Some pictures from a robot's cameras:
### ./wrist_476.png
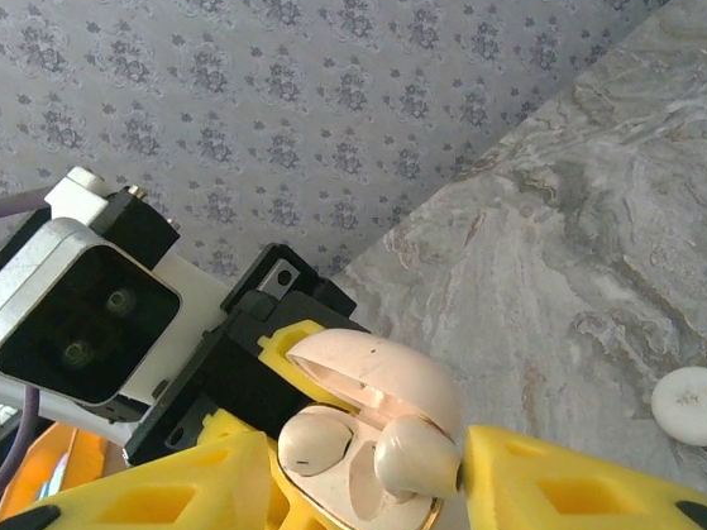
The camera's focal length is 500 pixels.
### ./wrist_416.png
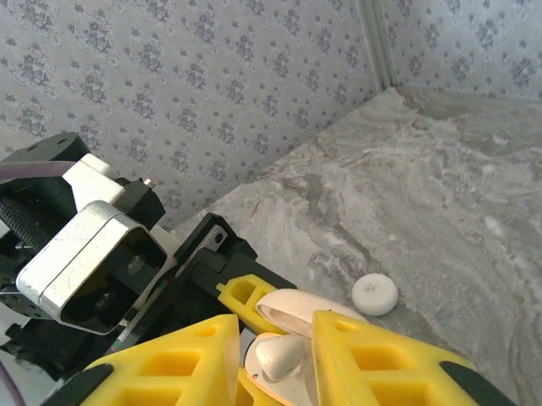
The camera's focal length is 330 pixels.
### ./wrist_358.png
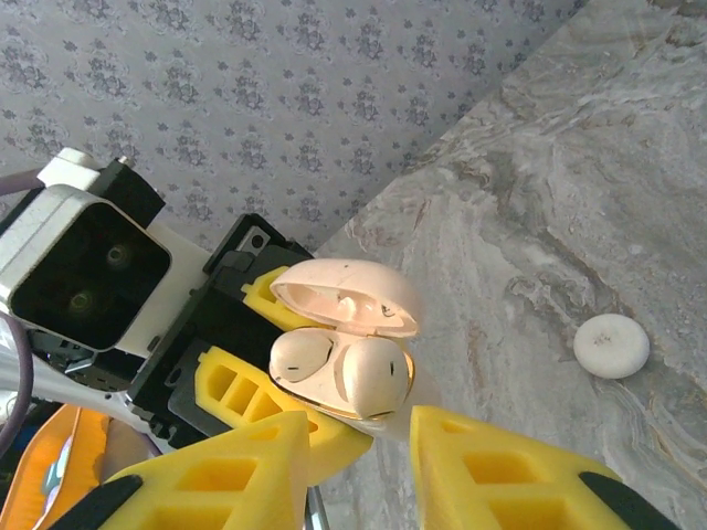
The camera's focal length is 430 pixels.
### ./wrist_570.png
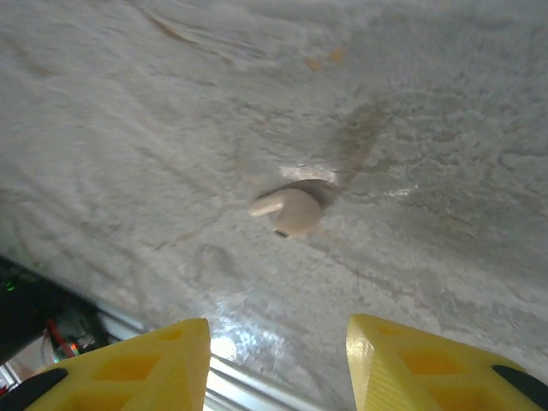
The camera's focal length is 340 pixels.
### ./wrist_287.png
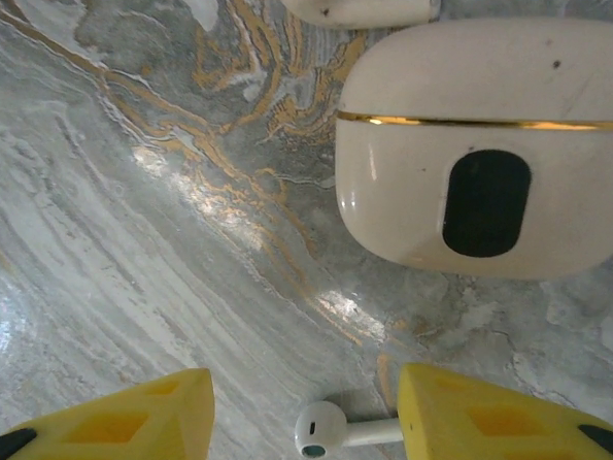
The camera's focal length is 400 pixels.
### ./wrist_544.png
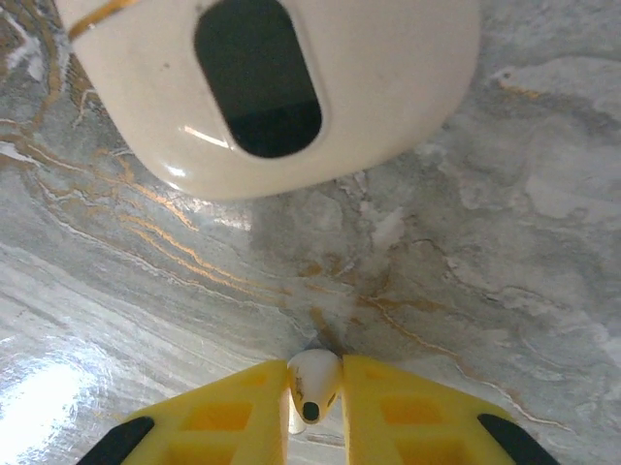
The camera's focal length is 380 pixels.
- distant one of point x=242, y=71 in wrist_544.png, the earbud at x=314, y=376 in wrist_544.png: The earbud at x=314, y=376 in wrist_544.png.
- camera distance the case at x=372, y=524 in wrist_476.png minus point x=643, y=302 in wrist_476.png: -28 cm.
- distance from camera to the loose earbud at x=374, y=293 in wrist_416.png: 36 cm.
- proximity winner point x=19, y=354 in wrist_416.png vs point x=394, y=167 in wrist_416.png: Point x=19, y=354 in wrist_416.png.
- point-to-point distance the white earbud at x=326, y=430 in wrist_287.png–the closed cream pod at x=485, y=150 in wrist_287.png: 9 cm.
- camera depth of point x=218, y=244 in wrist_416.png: 18 cm.
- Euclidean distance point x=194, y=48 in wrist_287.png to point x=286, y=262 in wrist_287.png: 6 cm.
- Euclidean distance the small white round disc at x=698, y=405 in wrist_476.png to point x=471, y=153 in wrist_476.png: 48 cm.
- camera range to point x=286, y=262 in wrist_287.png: 11 cm.
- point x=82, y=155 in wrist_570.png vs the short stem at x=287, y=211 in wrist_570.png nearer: The short stem at x=287, y=211 in wrist_570.png.
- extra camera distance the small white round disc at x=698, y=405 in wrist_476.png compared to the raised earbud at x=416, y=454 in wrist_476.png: 20 cm.
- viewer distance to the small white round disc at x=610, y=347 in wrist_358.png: 31 cm.
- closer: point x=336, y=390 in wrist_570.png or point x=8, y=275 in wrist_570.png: Point x=336, y=390 in wrist_570.png.
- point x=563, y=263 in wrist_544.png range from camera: 7 cm.
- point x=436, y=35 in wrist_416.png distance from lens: 64 cm.
